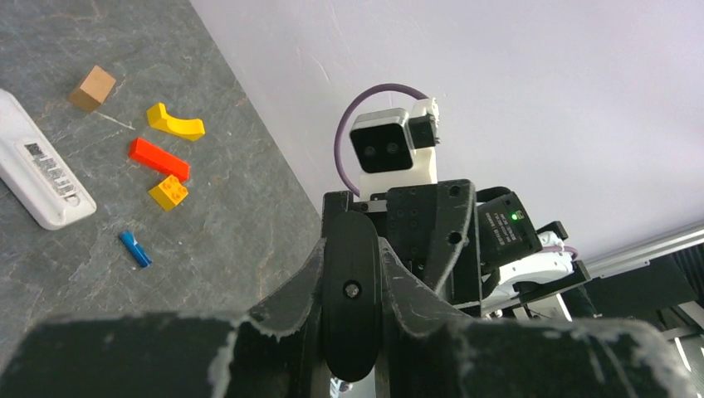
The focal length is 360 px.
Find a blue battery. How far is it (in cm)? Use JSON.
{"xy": [134, 249], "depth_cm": 37.4}
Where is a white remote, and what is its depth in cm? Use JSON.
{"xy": [36, 170], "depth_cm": 30.7}
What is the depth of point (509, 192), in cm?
30.2
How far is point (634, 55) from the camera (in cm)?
65.9
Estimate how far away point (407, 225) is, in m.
0.247
